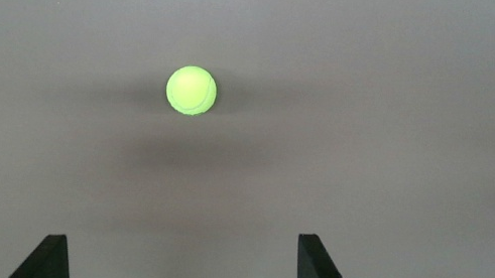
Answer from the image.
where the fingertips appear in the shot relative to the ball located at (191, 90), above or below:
below
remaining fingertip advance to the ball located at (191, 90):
12 inches
